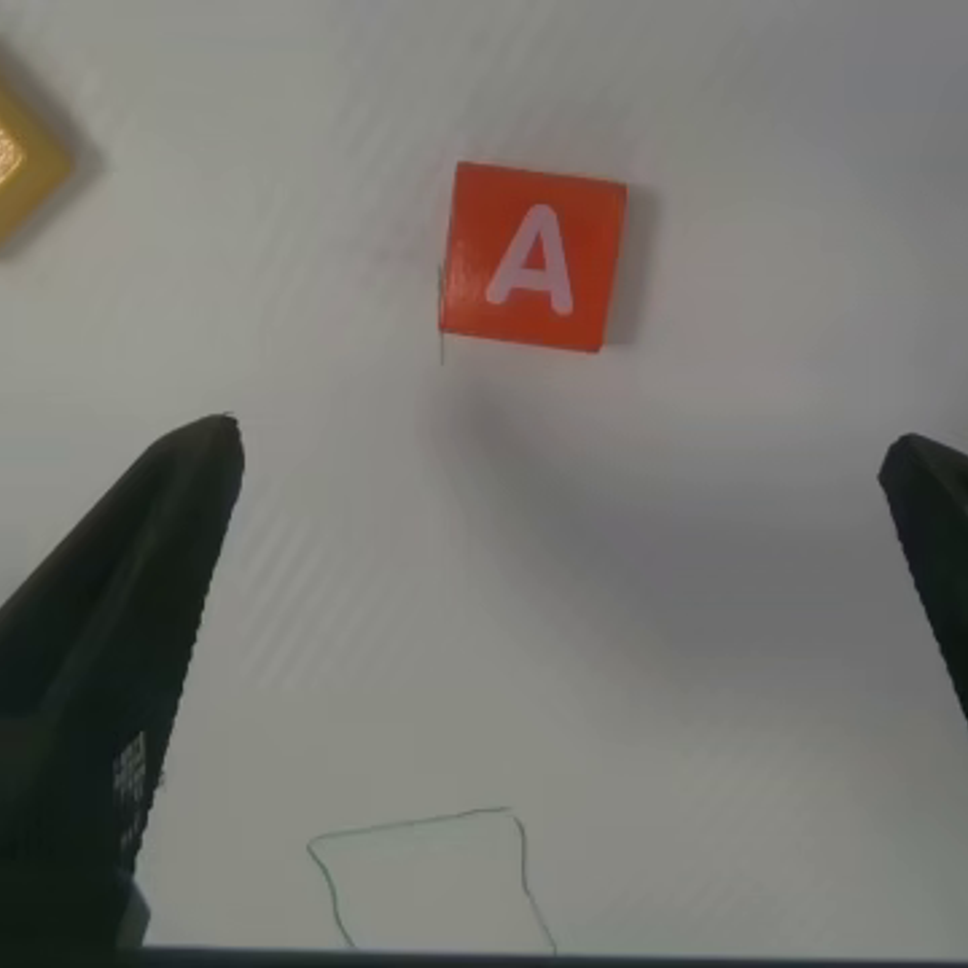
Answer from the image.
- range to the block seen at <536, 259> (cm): 15.2
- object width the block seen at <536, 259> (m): 0.030
